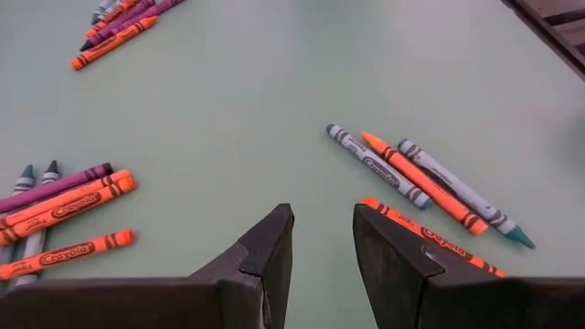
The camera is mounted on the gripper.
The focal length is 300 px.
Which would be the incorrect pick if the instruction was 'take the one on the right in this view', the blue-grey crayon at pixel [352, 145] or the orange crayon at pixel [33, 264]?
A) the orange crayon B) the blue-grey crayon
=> A) the orange crayon
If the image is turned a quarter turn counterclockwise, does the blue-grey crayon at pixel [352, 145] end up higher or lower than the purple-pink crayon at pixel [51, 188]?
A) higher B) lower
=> A) higher
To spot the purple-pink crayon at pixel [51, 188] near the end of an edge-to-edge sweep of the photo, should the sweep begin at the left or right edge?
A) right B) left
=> A) right
